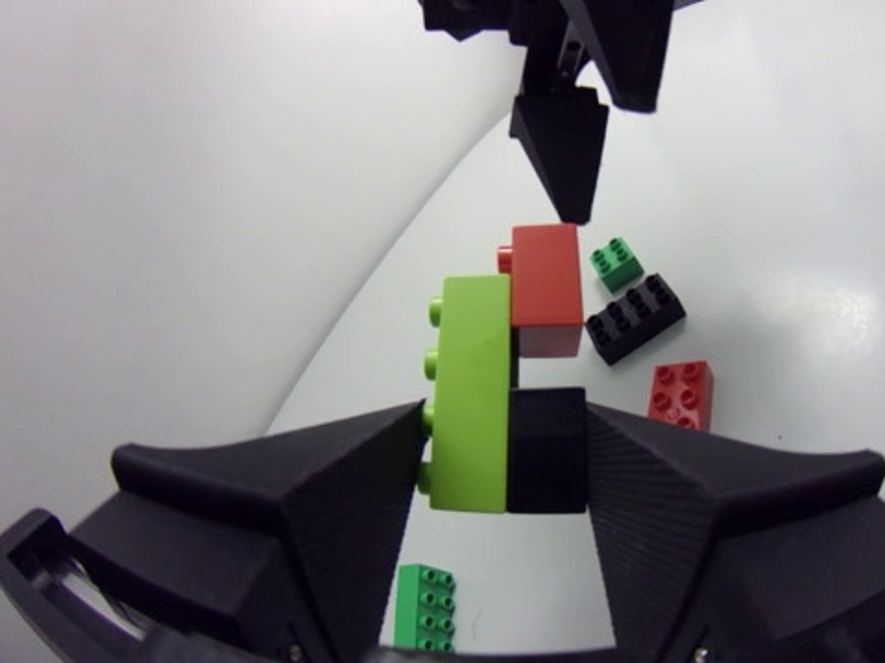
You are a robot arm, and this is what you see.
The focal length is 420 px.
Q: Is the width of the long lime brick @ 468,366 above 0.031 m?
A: no
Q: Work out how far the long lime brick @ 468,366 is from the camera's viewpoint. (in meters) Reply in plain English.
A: Roughly 0.109 m from the viewpoint.
